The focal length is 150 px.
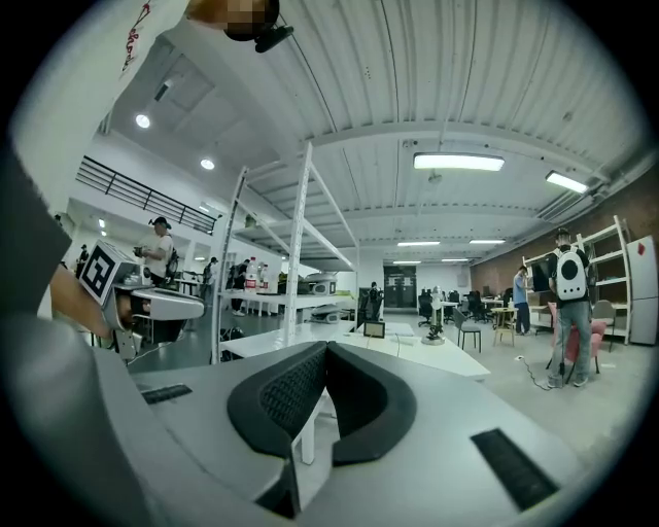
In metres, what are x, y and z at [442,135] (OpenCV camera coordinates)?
(1.184, -1.353, 1.141)

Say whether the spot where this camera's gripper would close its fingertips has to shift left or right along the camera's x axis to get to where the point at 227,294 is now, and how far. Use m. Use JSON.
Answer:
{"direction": "left", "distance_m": 0.636}

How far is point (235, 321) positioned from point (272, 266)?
6.095 ft

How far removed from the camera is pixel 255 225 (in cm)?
91.0

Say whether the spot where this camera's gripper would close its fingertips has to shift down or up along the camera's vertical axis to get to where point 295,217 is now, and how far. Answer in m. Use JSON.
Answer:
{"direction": "up", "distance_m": 0.283}

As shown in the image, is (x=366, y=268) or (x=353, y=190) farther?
(x=366, y=268)

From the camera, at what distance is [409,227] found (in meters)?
3.961

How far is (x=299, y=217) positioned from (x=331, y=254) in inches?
32.32

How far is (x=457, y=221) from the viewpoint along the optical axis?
3247 mm

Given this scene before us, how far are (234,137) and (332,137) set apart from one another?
135.0 centimetres

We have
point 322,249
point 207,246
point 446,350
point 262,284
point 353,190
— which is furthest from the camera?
point 207,246

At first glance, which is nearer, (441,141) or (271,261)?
(441,141)

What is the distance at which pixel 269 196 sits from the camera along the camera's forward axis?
1.244 metres

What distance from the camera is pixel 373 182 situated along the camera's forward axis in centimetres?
242.7

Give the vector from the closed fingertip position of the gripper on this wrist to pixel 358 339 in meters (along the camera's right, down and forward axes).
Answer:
(0.198, 0.451, 0.855)

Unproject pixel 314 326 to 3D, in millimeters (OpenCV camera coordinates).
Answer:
(-187, 770, 1796)

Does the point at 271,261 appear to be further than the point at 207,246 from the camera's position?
No

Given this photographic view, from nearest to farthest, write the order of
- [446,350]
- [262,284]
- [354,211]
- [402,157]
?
[446,350]
[262,284]
[402,157]
[354,211]

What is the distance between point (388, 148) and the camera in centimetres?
170.6

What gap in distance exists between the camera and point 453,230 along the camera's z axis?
3.727 meters

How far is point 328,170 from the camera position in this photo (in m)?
2.205

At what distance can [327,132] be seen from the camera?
154.3 centimetres

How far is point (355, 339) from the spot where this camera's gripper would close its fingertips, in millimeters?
994

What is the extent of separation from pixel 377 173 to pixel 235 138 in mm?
2151

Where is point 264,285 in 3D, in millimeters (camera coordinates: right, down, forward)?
(-509, 172, 1139)

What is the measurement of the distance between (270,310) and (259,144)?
386.3cm

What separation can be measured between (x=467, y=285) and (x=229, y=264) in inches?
325.49
